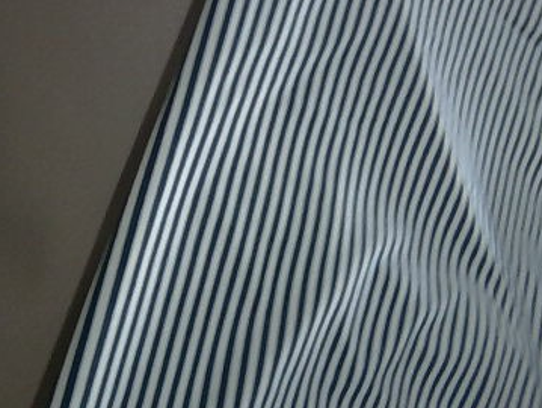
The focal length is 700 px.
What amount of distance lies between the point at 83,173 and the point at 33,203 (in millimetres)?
21

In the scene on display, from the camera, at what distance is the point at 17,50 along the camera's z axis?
0.747ft

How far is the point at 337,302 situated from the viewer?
302mm

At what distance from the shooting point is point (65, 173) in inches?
9.35

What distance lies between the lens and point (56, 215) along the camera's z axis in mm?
235

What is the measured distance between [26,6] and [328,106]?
136 mm

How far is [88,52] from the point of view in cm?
24.3

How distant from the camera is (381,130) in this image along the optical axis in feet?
1.072

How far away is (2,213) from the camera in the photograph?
0.737 feet

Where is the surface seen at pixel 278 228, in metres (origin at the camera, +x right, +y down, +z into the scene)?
(0.003, 0.010, 0.291)

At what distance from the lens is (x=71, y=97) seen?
0.240 meters

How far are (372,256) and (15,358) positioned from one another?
16.0 cm

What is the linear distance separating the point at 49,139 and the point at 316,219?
0.121 m

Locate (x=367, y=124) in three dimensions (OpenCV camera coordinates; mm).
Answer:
(43, -36, 323)

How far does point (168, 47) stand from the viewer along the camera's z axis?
10.31 inches

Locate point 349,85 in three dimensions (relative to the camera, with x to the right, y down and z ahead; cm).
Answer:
(3.4, -5.3, 31.7)
